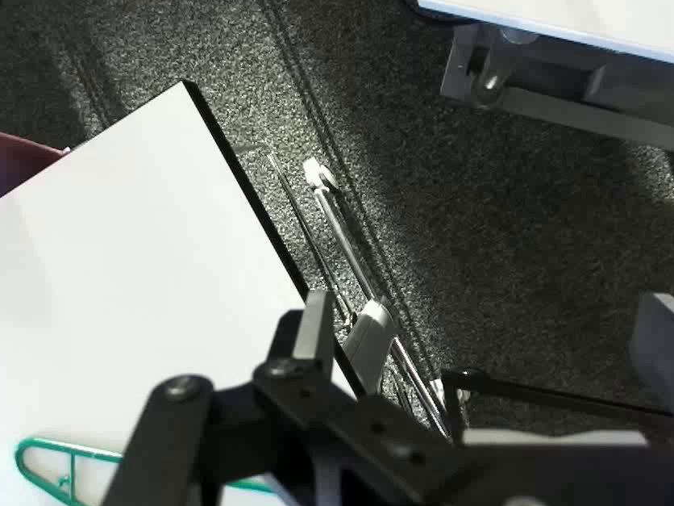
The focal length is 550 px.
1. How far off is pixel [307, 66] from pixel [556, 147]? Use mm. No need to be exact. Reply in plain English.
Pixel [556, 147] and pixel [307, 66] are 548 mm apart.
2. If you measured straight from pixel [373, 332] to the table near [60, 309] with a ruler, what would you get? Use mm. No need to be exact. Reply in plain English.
The actual distance between pixel [373, 332] and the table near [60, 309] is close to 514 mm.
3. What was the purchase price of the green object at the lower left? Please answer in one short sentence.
The price of the green object cannot be determined from the photo.
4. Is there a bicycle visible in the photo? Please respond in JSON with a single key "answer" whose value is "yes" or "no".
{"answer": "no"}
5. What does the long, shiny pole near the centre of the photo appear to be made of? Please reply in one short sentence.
The pole appears to be made of metal.
